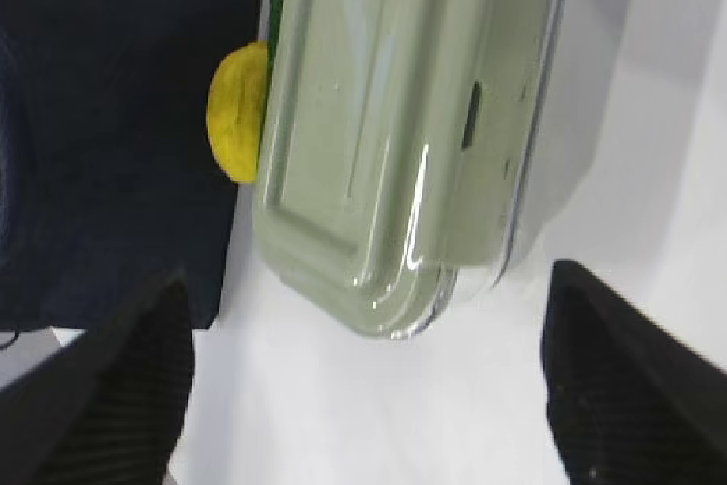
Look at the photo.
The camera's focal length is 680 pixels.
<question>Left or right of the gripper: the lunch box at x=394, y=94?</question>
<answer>right</answer>
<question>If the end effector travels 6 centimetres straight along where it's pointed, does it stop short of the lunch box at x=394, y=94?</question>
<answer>Yes</answer>
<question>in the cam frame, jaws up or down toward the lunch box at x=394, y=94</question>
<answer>up</answer>
